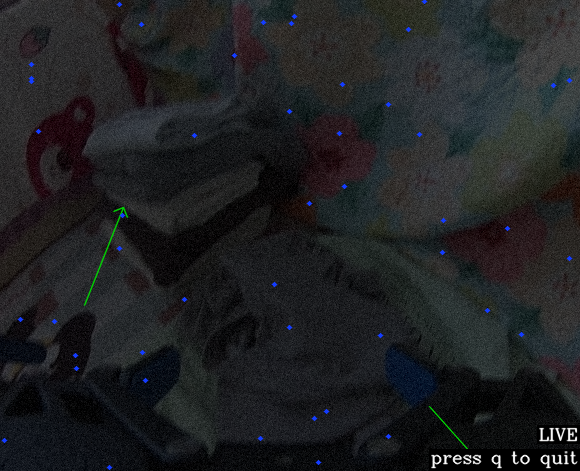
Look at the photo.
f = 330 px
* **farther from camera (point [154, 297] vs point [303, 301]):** Point [154, 297].
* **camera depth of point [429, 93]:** 405 millimetres.
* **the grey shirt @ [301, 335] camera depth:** 328 millimetres.
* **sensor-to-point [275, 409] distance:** 321 millimetres.
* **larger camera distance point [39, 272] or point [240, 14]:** Point [39, 272].
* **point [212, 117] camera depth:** 411 millimetres.
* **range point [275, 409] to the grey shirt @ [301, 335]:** 87 millimetres.
